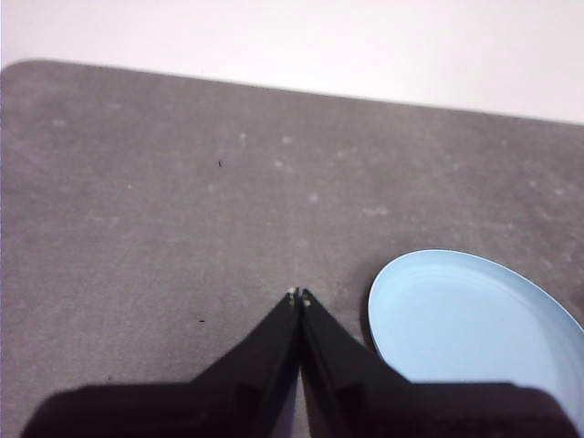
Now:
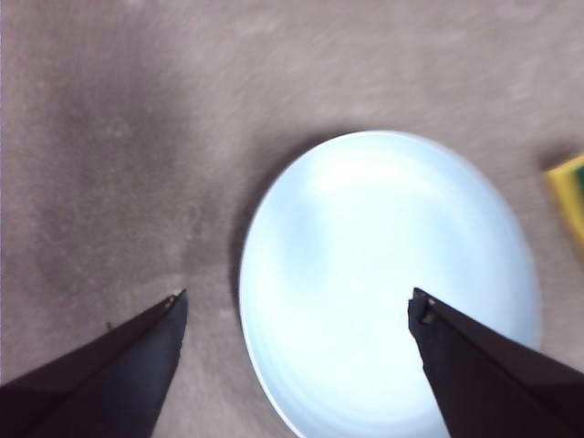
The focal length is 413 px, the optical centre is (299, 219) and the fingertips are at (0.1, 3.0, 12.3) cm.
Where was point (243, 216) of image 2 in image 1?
[367, 287]
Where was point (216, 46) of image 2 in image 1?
[353, 217]
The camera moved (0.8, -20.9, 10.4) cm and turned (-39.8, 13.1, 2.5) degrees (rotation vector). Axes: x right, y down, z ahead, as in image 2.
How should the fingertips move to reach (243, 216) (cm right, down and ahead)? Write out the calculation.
Match in image 1: (367, 287)
Lens distortion: small
Without the rotation = (367, 287) rotated by (39.8, -13.1, -2.5) degrees = (267, -26)
Parallax in y = -26 - 216 = -242 px
Pixels from centre = -26 - 219 = -245 px
Depth = (focal length * move down - pixels from centre * move ahead) / parallax = (413 * (-20.9) - (-245) * 10.4) / (-242) = (-8631.7 - (-2548)) / (-242) = -6083.7 / (-242) = 25.1 cm
Right of the camera = (x - centre x) * depth / focal length = (243 - 299) * 25.1 / 413 = -3.4 cm
Down from the camera = (y - centre y) * depth / focal length = (216 - 219) * 25.1 / 413 = -0.2 cm
From the fingertips = (right, down, depth) - fingertips = (-3.4, -0.2, 25.1) - (0.1, 3.0, 12.3) = (-3.5, -3.2, 12.8) cm
If I closed now, would that point be between the fingertips? no
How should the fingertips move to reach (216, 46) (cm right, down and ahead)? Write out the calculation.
Match in image 1: (353, 217)
Lens distortion: small
Without the rotation = (353, 217) rotated by (39.8, -13.1, -2.5) degrees = (247, -130)
Parallax in y = -130 - 46 = -176 px
Pixels from centre = -130 - 219 = -349 px
Depth = (focal length * move down - pixels from centre * move ahead) / parallax = (413 * (-20.9) - (-349) * 10.4) / (-176) = (-8631.7 - (-3629.6)) / (-176) = -5002.1 / (-176) = 28.4 cm
Right of the camera = (x - centre x) * depth / focal length = (216 - 299) * 28.4 / 413 = -5.7 cm
Down from the camera = (y - centre y) * depth / focal length = (46 - 219) * 28.4 / 413 = -11.9 cm
From the fingertips = (right, down, depth) - fingertips = (-5.7, -11.9, 28.4) - (0.1, 3.0, 12.3) = (-5.8, -14.9, 16.1) cm
If I closed now, would that point be between the fingertips? no
